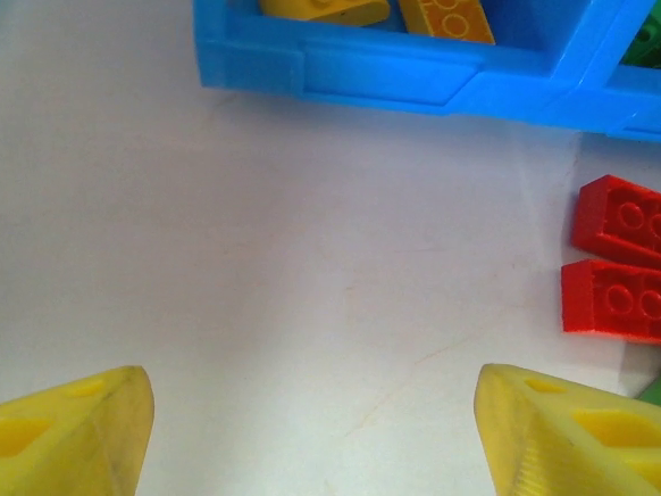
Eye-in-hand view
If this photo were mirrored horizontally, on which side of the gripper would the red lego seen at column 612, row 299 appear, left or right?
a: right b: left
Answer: b: left
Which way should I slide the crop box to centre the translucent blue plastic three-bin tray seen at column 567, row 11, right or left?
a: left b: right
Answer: b: right
